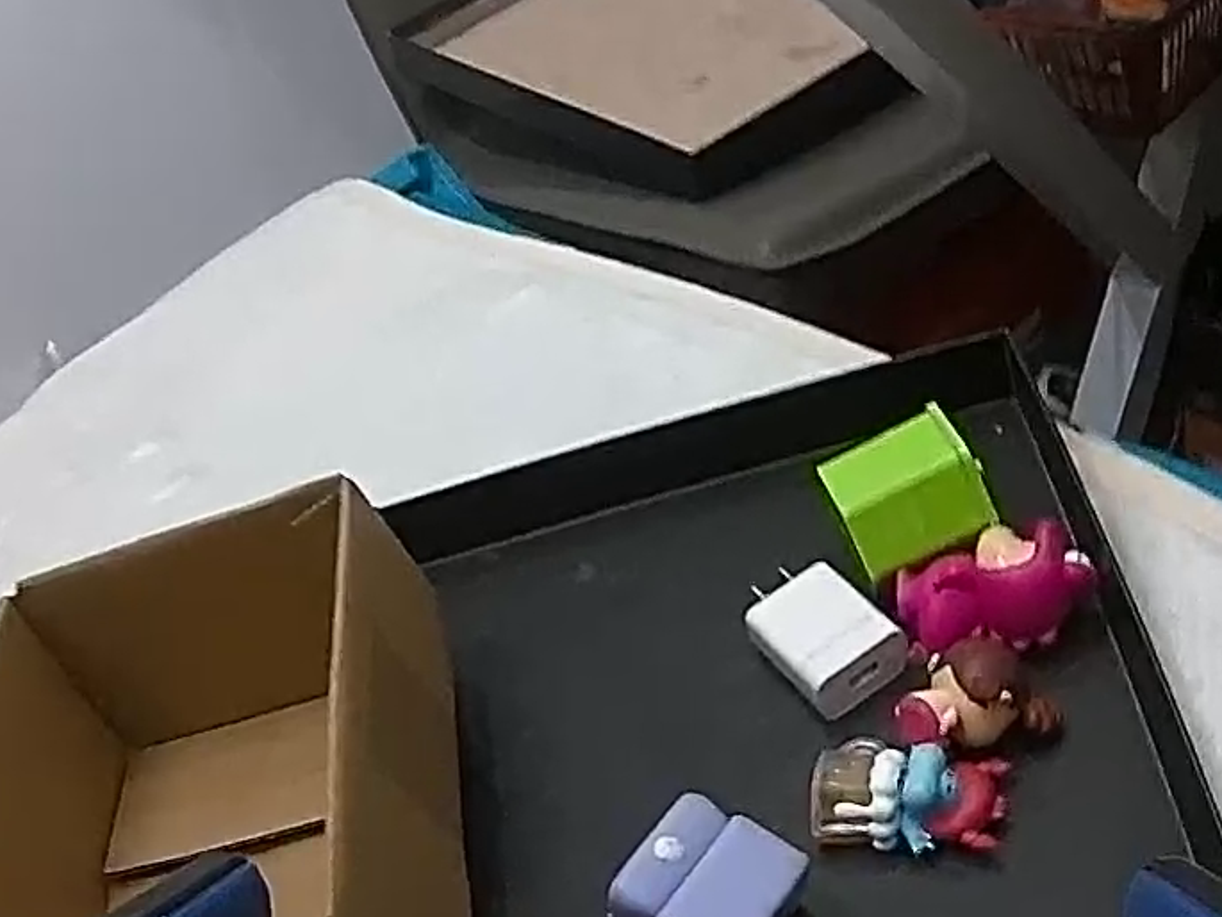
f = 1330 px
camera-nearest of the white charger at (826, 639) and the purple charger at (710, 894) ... the purple charger
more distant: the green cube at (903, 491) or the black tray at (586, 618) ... the black tray
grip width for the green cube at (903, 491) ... 5.1 cm
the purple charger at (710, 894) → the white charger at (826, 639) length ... 11.1 cm
